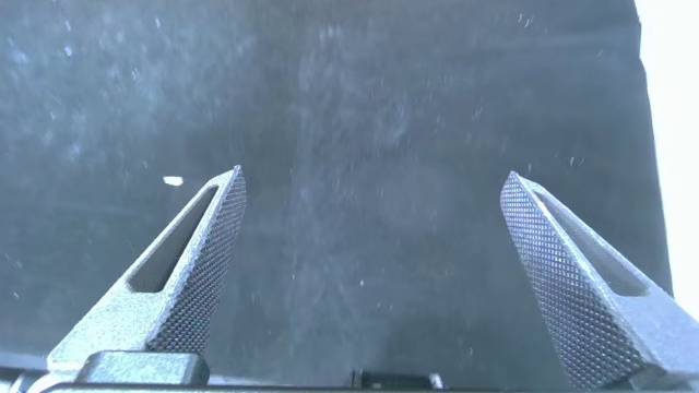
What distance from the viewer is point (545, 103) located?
14.02 inches

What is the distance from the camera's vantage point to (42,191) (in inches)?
15.57

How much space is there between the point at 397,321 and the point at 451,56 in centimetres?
28.0

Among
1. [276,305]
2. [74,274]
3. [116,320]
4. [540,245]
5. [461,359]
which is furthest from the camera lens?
[74,274]

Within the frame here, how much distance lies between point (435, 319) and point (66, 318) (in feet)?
1.22

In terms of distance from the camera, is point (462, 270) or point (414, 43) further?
point (414, 43)

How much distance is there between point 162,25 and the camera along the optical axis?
432 millimetres

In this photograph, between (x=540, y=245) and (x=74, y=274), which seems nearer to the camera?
(x=540, y=245)

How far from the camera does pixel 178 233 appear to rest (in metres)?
0.10

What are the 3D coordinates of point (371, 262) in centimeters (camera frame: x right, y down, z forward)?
(2.3, 6.0, 34.1)

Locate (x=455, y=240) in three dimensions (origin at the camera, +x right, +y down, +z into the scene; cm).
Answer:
(10.3, 3.9, 33.7)

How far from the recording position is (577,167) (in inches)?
13.31

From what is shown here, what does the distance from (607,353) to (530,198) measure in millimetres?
52

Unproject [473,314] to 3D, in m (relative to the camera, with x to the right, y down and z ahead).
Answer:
(0.115, 0.105, 0.322)

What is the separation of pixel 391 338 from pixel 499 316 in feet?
0.33

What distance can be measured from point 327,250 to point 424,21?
0.905 ft

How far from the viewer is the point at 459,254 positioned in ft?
1.09

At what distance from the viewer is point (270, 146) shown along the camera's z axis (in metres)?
0.38

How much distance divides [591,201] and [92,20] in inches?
23.97

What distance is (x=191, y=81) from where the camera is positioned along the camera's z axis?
0.41 metres

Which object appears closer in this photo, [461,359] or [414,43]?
[461,359]

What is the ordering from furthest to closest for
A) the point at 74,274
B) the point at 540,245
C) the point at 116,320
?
the point at 74,274 > the point at 540,245 > the point at 116,320

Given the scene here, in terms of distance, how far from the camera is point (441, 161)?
0.35 metres
